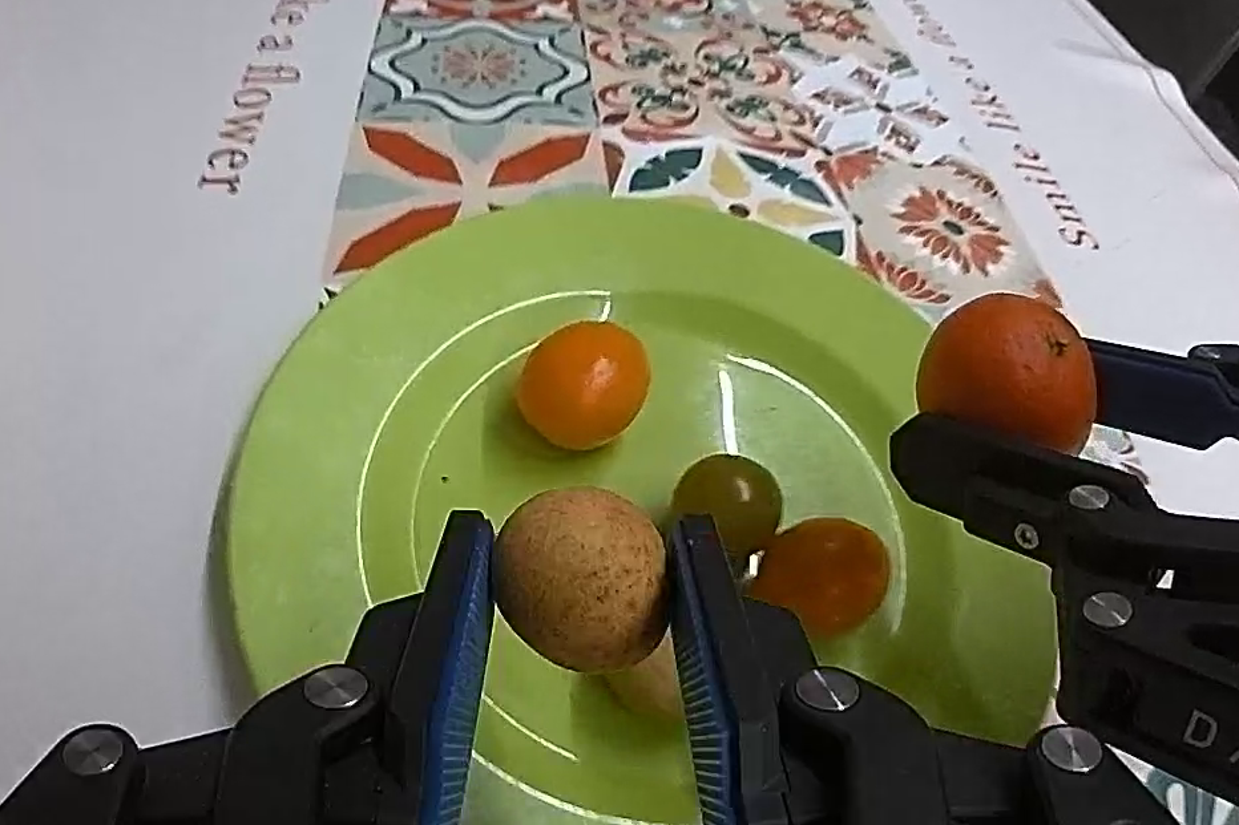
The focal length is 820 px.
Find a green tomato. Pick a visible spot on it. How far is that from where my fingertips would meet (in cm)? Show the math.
Where the fingertips would meet: pixel (578, 541), depth: about 13.1 cm
Green tomato: pixel (729, 496), depth: about 19.0 cm
Forward = object depth - fingertip depth = 19.0 - 13.1 = 5.9 cm
Right of the fingertips: about 3.6 cm
Down from the fingertips: about 0.5 cm
Distance = sqrt(forward^2 + right^2 + down^2) = sqrt(5.9^2 + 3.6^2 + 0.5^2) = 6.9 cm
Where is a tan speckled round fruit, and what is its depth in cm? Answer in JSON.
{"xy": [582, 575], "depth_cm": 10.4}
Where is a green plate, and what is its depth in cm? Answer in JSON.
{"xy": [323, 409], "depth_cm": 20.1}
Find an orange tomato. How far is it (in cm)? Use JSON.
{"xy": [822, 575], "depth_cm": 17.7}
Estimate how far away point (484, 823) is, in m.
0.144
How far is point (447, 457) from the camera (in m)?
0.211
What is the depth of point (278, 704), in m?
0.073
